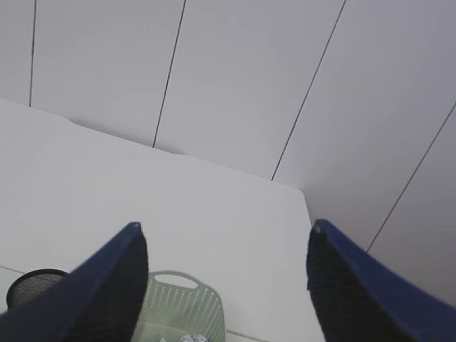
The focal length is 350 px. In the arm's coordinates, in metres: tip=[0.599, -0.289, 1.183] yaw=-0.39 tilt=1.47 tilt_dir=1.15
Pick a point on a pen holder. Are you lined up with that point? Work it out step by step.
Pen holder: pixel (32, 286)
Spot straight below the gripper: below the image
Error right in the image ~ -0.151 m
Error up in the image ~ 0.227 m
Image right, in the arm's axes = (cos(yaw), sin(yaw)) = (cos(-0.39), sin(-0.39)) = (0.925, -0.380)
Image up, in the arm's axes = (-sin(yaw), cos(yaw)) = (0.380, 0.925)
Move = error right * image right + error up * image up = -0.151 * (0.925, -0.380) + 0.227 * (0.380, 0.925) = (-0.053, 0.267) m
New position = tip + move = (0.599, -0.289) + (-0.053, 0.267) = (0.546, -0.022) m
Distance to move = sqrt((-0.053)**2 + 0.267**2) = 0.272 m
Lined up (within 0.02 m)? 0.272 >= 0.02, so no
